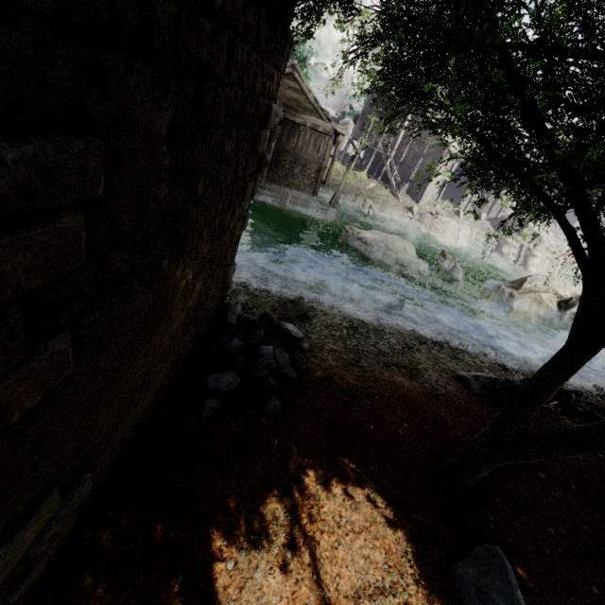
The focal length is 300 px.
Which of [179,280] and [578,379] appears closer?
[179,280]

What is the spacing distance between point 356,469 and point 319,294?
904cm

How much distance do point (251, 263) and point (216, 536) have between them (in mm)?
12344

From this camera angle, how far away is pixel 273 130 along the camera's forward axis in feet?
82.9

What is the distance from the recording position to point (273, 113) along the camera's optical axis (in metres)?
5.32

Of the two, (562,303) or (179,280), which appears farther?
(562,303)

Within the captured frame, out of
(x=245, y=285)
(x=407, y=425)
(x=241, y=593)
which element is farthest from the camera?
(x=245, y=285)

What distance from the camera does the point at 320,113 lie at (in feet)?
82.4

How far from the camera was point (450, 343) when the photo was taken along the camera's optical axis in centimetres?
1302

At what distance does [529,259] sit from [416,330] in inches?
1226

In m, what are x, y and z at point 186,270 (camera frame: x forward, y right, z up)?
(4.04, -1.55, 0.42)

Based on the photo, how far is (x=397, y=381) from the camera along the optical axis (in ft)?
27.3

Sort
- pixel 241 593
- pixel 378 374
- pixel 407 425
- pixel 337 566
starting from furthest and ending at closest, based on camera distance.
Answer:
pixel 378 374
pixel 407 425
pixel 337 566
pixel 241 593

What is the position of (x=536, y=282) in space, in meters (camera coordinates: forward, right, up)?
(20.59, 15.93, 1.38)

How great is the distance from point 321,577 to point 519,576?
332 cm

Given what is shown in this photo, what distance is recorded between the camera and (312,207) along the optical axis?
26.5 meters

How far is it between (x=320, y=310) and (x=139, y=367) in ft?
28.8

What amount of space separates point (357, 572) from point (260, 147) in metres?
6.64

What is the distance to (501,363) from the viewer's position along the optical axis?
42.1 feet

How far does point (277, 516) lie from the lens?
4.38 meters

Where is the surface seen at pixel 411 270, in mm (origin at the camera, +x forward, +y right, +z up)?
(21109, 7619, 2210)

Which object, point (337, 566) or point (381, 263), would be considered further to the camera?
point (381, 263)

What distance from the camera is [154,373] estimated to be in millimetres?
4336
